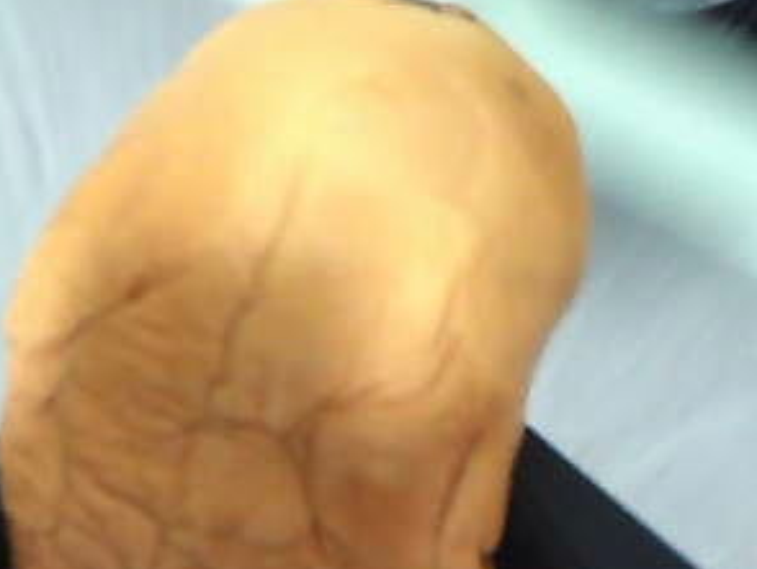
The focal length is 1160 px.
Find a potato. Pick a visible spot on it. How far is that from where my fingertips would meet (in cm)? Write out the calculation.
Where the fingertips would meet: pixel (254, 450), depth ≈ 12.3 cm
Potato: pixel (292, 397), depth ≈ 8.7 cm
Ahead = object depth - fingertip depth = 8.7 - 12.3 = -3.6 cm
Right of the fingertips ≈ 0.3 cm
Down from the fingertips ≈ -1.3 cm
Total distance = √(ahead² + right² + down²) = √((-3.6)² + 0.3² + (-1.3)²) = 3.8 cm
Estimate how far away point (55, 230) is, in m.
0.098
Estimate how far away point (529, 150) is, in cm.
9.3
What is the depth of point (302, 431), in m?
0.087
